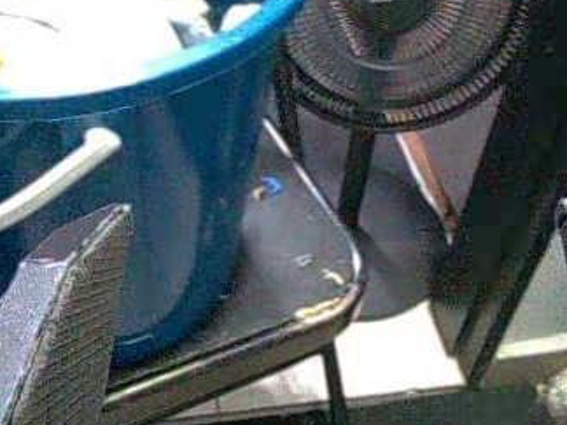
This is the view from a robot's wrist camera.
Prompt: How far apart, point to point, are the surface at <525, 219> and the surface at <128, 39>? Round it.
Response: 20 in.

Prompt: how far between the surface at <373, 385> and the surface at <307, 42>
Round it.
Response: 18 in.

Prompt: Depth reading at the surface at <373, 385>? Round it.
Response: 39 in.

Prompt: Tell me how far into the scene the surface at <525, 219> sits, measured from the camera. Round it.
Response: 31 in.

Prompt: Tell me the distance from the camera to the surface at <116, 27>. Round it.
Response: 20 in.

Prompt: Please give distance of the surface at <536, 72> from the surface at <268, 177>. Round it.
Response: 12 in.

